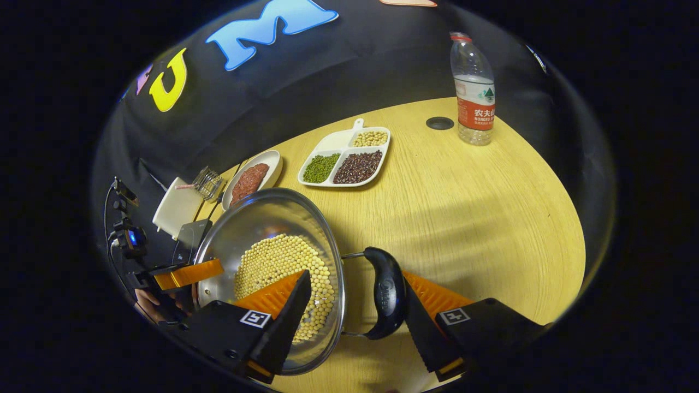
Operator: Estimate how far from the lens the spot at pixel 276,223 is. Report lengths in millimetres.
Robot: Roughly 241 mm from the viewpoint.
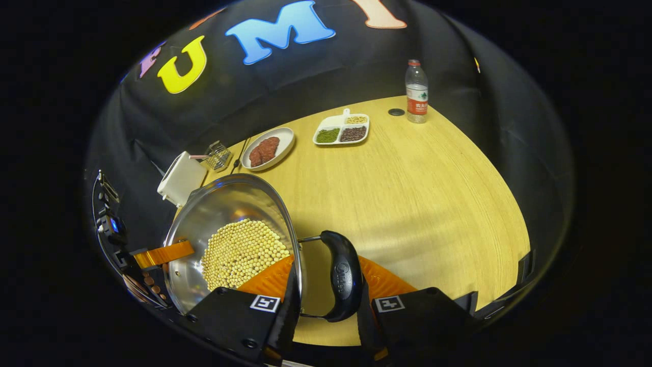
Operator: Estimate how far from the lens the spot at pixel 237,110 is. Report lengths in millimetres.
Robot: Roughly 558 mm from the viewpoint.
